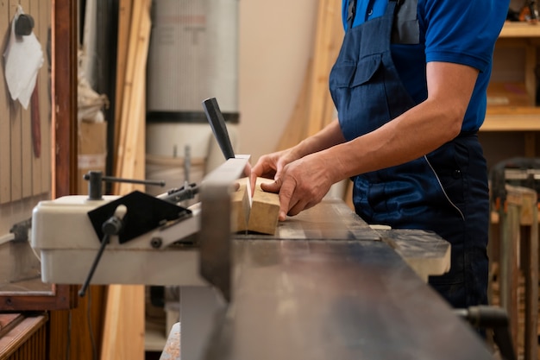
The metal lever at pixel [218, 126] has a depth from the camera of 1.97 meters.
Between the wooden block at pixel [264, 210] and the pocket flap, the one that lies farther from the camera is the pocket flap.
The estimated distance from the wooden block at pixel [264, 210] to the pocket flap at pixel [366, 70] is 0.53 meters.
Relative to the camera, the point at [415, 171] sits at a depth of 2.10 meters.
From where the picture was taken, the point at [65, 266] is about 1.64 meters away.
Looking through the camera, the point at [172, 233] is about 1.59 meters away.
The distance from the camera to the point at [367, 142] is 1.94 meters.
